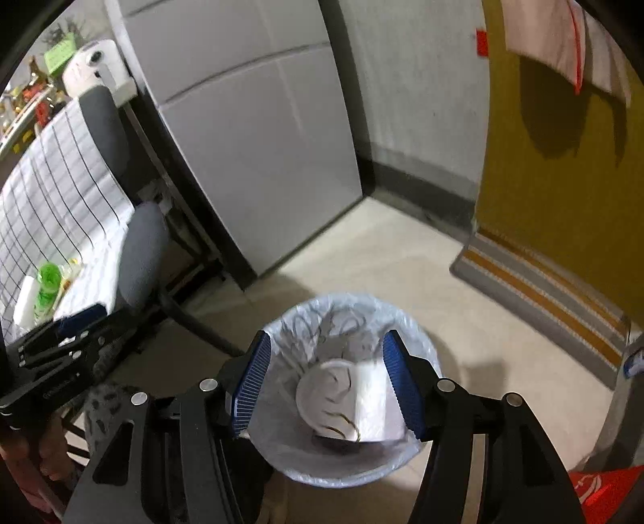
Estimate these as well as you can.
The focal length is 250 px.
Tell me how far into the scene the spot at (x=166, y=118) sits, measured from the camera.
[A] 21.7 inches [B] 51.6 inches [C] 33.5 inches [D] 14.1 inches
[D] 14.1 inches
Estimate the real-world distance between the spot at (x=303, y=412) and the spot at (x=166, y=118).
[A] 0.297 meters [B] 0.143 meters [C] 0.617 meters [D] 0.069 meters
[C] 0.617 meters
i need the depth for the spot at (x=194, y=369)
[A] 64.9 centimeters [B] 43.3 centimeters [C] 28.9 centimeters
[A] 64.9 centimeters
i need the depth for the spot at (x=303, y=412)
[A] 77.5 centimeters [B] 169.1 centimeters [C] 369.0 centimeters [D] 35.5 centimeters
[D] 35.5 centimeters
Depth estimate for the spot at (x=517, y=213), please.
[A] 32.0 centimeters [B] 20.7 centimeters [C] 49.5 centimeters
[C] 49.5 centimeters
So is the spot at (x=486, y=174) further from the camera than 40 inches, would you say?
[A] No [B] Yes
[A] No
